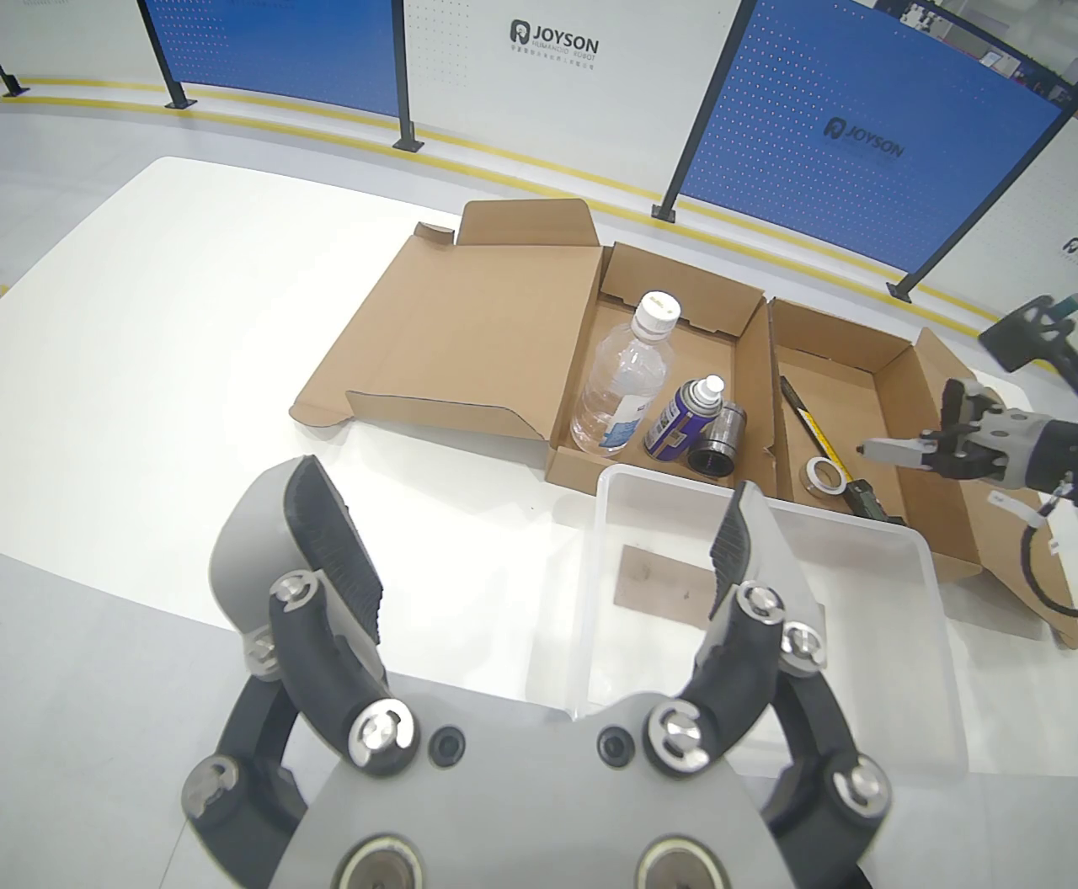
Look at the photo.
What gripper opening do I need for the can, in cm? 4.0 cm
Which one is farther, camera-wise: the can or the bottle? the can
what depth is the tray at
I need it in cm. 30.7 cm
